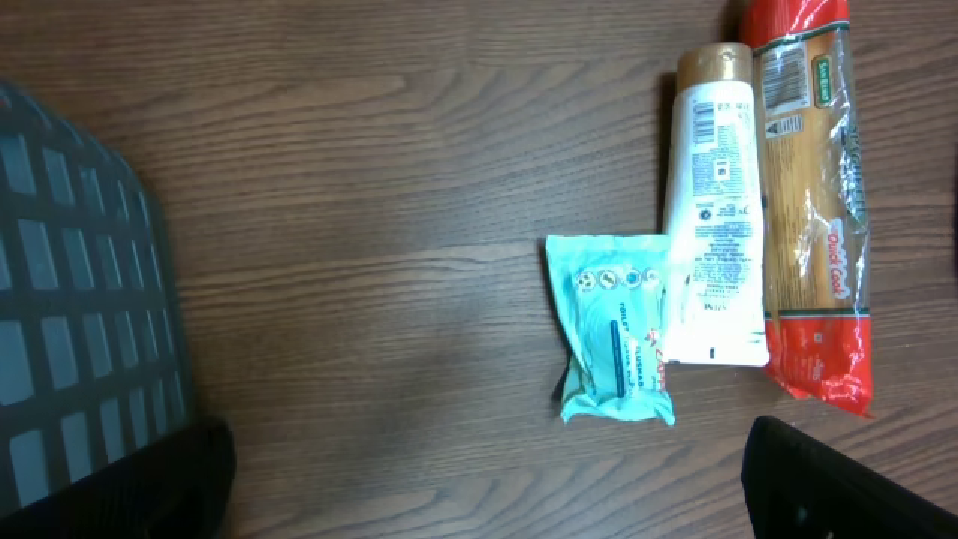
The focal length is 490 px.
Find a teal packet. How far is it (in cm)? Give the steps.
Position in the image: (606, 268)
Opposite edges: (607, 235), (613, 417)
Apparent size = √((613 - 607)² + (417 - 235)²) = 182 px
Actual size ≈ 12.1 cm
Depth = focal length × actual size / apparent size = 490 × 12.1 / 182 = 32.6 cm
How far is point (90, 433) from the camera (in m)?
0.19
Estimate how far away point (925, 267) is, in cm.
37.7
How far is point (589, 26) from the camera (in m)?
0.35
